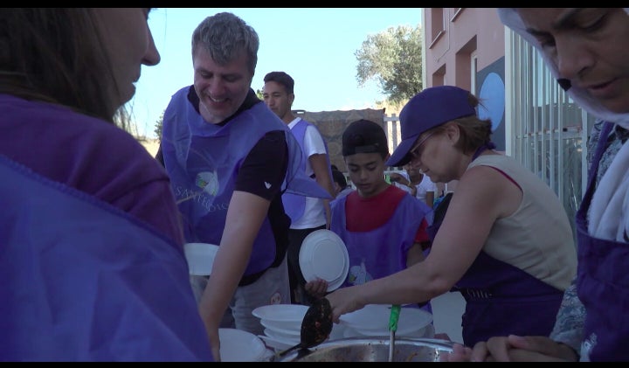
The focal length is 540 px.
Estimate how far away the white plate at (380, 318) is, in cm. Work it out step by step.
Edge pixels: (339, 320), (432, 320)
True size ≈ 25.2 cm
Apparent size = 432 - 339 = 93 px
Depth = focal length × true size / apparent size = 540 × 25.2 / 93 = 146.3 cm
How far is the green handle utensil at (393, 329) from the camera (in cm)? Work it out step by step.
Edge pixels: (396, 305), (388, 360)
True size ≈ 13.7 cm
Apparent size = √((396 - 388)² + (360 - 305)²) = 56 px
Depth = focal length × true size / apparent size = 540 × 13.7 / 56 = 132.1 cm
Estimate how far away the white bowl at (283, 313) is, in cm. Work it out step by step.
Edge pixels: (251, 312), (306, 312)
True size ≈ 15.3 cm
Apparent size = 306 - 251 = 55 px
Depth = focal length × true size / apparent size = 540 × 15.3 / 55 = 150.2 cm
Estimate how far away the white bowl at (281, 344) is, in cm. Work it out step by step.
Edge pixels: (258, 335), (297, 343)
True size ≈ 10.0 cm
Apparent size = √((297 - 258)² + (343 - 335)²) = 40 px
Depth = focal length × true size / apparent size = 540 × 10.0 / 40 = 135.0 cm
